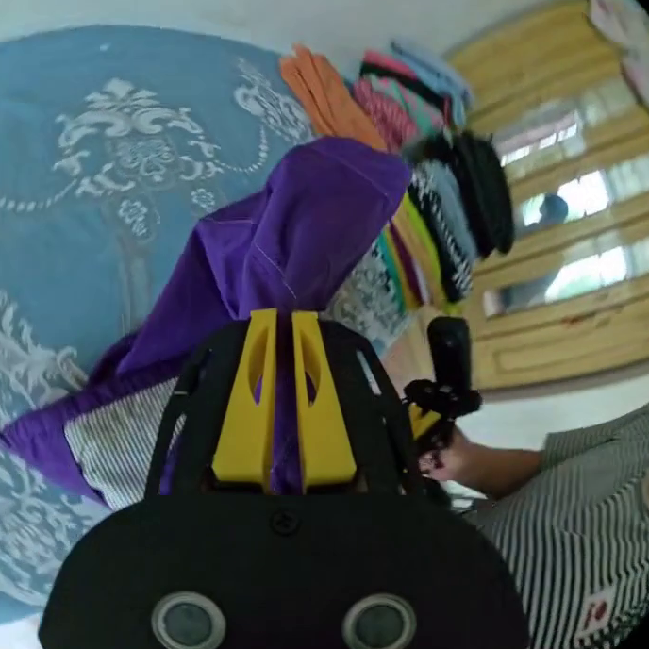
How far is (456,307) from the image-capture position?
0.643m

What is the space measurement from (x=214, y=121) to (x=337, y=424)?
0.600m

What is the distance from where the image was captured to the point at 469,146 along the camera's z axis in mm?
700

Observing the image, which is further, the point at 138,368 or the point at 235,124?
the point at 235,124

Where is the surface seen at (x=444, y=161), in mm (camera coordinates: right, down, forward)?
(457, -581, 814)

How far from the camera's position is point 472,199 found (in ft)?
2.587

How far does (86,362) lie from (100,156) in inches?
12.33

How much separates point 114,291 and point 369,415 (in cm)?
33.7

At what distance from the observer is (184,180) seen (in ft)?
1.153

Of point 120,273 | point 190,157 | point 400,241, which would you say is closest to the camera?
point 120,273

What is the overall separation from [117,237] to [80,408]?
227mm

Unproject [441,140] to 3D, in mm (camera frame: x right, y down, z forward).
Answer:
(464, -676, 805)

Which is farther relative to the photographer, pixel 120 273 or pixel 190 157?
pixel 190 157

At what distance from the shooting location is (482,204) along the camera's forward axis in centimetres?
74.8

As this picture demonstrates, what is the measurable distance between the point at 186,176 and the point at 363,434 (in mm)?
459

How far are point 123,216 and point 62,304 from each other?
0.149 meters

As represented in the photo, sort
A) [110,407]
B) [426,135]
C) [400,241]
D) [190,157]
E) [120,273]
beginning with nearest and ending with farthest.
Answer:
1. [110,407]
2. [120,273]
3. [190,157]
4. [400,241]
5. [426,135]

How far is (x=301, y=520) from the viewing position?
4.7cm

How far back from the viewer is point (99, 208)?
0.832 feet

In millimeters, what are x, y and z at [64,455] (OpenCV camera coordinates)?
(-258, 138, 162)

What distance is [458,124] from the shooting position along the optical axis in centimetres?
96.2

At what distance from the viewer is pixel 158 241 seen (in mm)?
310

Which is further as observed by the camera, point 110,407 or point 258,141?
point 258,141
